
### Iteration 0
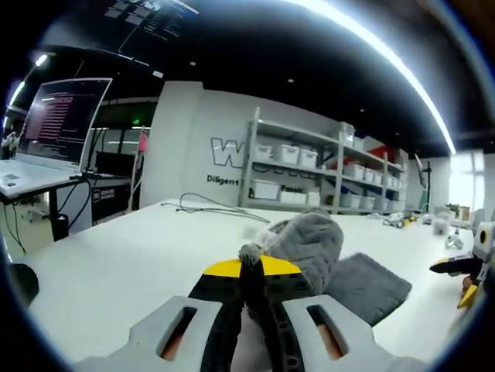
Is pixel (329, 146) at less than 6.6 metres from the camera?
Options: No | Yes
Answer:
Yes
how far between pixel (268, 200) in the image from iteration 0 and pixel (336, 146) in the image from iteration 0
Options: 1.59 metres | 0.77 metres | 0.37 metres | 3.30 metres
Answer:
1.59 metres
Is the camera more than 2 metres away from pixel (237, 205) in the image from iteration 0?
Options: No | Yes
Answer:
Yes

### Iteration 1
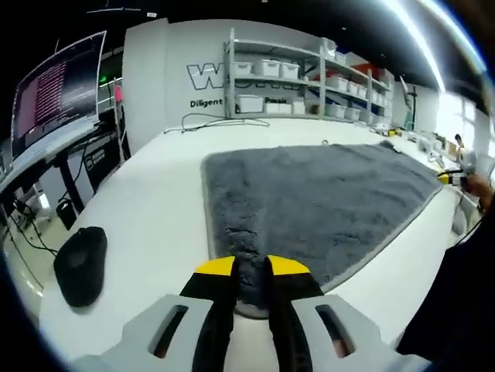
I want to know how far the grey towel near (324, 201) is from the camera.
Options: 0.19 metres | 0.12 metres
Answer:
0.19 metres
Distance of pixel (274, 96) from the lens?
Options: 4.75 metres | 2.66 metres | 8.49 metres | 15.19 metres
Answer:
2.66 metres
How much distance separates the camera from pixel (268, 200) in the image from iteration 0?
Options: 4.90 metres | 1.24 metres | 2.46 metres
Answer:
2.46 metres
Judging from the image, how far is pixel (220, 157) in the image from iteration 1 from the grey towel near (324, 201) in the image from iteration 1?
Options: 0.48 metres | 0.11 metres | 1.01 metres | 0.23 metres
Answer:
0.23 metres
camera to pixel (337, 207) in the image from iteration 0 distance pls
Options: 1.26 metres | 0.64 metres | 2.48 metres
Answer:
2.48 metres
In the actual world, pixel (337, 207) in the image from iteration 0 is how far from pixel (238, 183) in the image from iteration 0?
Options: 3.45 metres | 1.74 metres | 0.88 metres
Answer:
1.74 metres
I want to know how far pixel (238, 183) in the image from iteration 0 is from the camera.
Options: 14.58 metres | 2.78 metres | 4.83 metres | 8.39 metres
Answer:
2.78 metres
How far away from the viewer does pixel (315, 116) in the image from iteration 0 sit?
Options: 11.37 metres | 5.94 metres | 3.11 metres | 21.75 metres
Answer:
3.11 metres
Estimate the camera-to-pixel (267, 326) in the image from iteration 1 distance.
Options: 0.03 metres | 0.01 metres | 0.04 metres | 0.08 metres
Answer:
0.08 metres
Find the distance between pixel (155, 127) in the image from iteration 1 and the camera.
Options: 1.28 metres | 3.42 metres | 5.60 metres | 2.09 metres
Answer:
2.09 metres
